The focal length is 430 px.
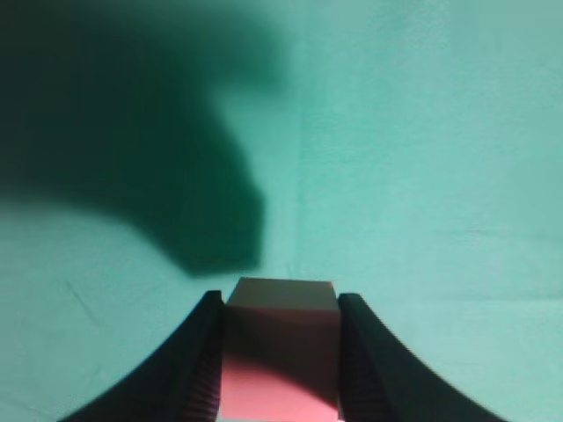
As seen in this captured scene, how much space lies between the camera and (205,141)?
165 mm

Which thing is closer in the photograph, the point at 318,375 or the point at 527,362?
the point at 318,375

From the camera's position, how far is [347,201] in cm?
17.5

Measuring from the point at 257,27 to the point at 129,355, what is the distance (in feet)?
0.444

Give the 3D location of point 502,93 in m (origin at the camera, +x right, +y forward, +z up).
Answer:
(0.091, 0.181, 0.042)

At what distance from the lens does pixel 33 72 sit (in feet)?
0.507

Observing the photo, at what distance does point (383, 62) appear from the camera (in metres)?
0.173

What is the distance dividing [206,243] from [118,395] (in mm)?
99

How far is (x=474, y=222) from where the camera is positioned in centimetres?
18.4

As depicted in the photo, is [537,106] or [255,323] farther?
[537,106]

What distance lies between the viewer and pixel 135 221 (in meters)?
0.164

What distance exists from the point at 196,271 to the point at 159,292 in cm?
1.6

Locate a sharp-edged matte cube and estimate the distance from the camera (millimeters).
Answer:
(280, 357), 111 millimeters

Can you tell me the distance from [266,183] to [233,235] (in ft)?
0.079

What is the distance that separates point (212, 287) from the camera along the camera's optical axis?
170 millimetres

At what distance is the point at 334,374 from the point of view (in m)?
0.110

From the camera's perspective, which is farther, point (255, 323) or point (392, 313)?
point (392, 313)

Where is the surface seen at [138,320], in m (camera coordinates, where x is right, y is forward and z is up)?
(-0.056, 0.168, -0.048)
